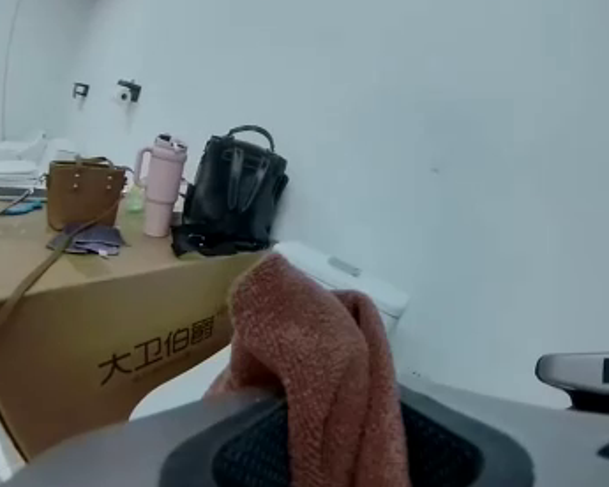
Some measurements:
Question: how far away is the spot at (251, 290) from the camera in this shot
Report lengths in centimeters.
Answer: around 8.8 cm

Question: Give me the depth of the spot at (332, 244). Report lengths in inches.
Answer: around 32.9 in

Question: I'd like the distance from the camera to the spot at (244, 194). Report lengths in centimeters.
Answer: around 73.9 cm

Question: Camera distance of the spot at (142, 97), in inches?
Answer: around 53.5 in

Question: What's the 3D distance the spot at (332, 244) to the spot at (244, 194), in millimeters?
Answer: around 307 mm

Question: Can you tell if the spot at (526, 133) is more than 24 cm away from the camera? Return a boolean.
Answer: true

